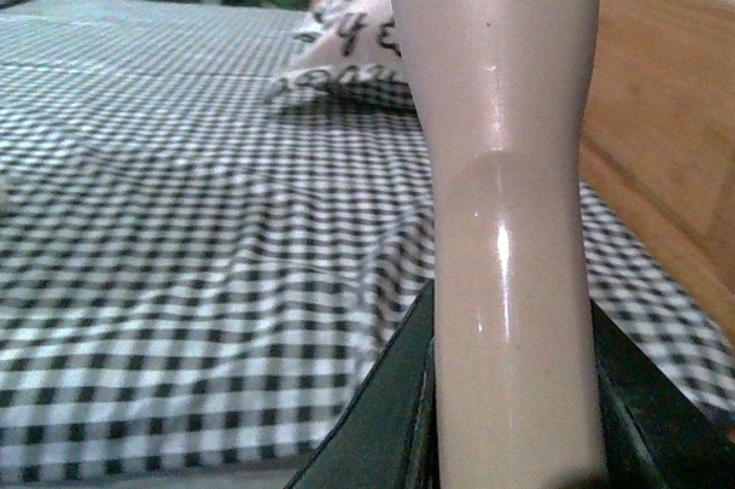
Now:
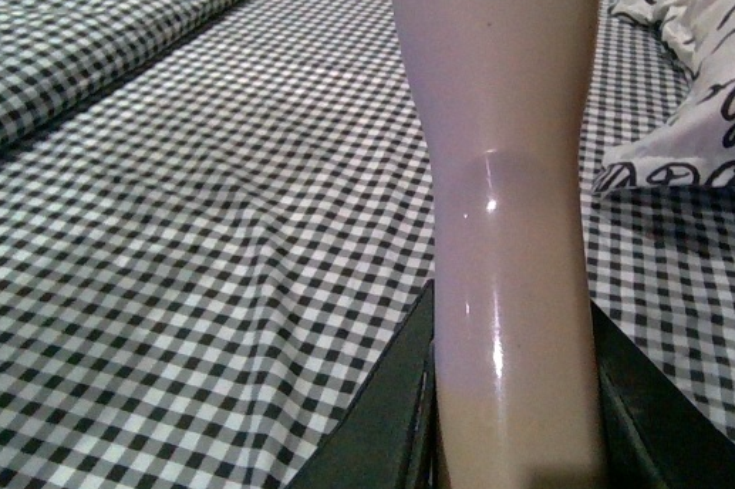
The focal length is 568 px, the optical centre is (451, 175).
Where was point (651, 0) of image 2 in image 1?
hidden
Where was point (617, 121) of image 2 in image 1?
hidden
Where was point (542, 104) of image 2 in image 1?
moved
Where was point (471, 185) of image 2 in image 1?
moved
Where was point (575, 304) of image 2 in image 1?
on the gripper
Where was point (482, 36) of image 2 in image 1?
moved
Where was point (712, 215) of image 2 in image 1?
hidden
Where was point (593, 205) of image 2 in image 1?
hidden
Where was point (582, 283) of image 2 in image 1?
on the gripper
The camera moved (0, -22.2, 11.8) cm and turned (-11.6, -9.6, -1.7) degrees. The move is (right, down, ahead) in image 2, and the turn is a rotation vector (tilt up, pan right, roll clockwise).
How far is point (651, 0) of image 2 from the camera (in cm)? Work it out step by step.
Match in image 1: hidden, so can't triangulate
Depth by eye ≈ 97.7 cm
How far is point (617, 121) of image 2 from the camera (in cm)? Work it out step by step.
Match in image 1: hidden, so can't triangulate
Depth by eye ≈ 74.7 cm
